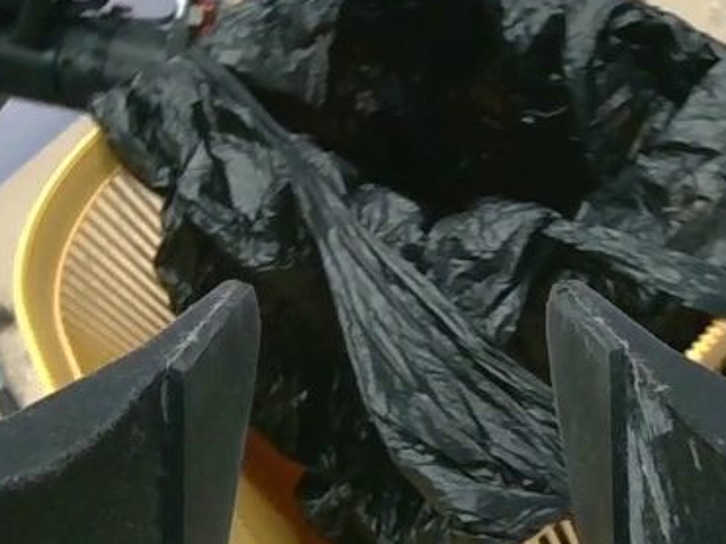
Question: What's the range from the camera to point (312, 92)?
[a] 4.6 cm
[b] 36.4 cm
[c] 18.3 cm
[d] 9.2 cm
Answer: b

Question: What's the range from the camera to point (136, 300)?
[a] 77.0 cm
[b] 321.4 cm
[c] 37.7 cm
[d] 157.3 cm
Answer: c

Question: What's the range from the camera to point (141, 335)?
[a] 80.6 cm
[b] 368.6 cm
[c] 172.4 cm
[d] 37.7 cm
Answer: d

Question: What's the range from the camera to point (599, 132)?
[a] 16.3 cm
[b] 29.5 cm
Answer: b

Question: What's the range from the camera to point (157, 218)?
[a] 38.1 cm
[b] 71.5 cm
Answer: a

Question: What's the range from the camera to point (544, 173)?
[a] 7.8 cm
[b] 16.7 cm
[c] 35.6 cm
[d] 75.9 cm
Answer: c

